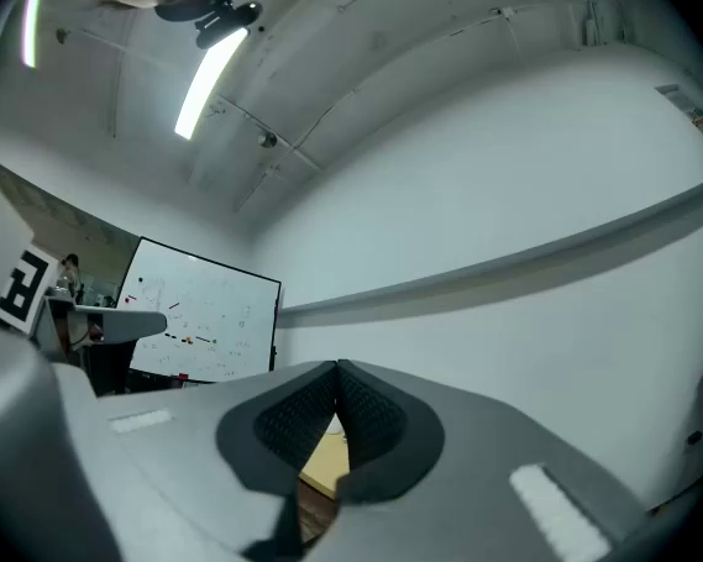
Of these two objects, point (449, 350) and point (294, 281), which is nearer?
point (449, 350)

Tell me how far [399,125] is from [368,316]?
1566 mm

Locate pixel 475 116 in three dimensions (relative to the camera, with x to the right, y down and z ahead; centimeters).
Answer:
(82.6, -103.8, 83.2)

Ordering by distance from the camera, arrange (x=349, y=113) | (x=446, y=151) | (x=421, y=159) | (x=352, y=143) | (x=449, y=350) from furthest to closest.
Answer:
1. (x=352, y=143)
2. (x=349, y=113)
3. (x=421, y=159)
4. (x=446, y=151)
5. (x=449, y=350)

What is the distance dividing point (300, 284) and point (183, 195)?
2382 millimetres

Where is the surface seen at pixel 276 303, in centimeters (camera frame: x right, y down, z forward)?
(-63.1, 19.3, 149.2)

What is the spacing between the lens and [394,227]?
103.3 centimetres

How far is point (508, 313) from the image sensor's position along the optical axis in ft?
2.267

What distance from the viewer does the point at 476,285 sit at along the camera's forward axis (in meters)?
0.814

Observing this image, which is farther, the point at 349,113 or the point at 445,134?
the point at 349,113

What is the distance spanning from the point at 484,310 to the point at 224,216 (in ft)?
10.503

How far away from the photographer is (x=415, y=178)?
1.030 metres

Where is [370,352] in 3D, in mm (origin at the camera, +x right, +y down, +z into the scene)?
(112, 426, 1078)

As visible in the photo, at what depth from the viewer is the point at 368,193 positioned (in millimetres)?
1259

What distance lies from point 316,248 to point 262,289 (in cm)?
56.5

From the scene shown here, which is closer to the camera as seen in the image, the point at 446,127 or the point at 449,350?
the point at 449,350

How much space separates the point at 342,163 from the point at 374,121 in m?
0.502

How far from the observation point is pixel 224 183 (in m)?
2.110

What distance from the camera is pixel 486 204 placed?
28.67 inches

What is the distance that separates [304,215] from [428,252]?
1343mm

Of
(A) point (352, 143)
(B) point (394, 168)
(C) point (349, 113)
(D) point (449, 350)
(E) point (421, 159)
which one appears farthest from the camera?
(A) point (352, 143)

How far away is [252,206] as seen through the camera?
2397 millimetres

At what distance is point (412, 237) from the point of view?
94.4 centimetres
